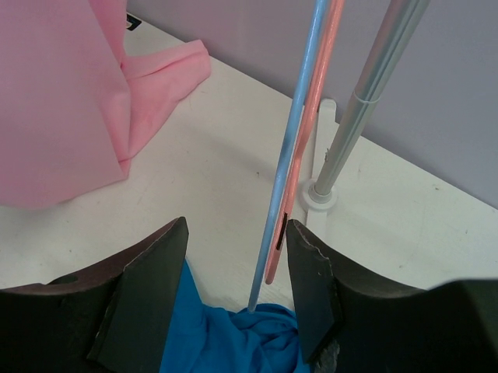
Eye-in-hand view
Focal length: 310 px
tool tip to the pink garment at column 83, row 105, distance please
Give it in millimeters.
335 mm
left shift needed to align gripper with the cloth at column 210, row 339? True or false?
true
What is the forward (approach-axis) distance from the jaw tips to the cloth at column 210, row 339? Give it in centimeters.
0.9 cm
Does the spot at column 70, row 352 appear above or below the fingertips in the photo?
below
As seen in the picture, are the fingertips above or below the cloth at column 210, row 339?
above
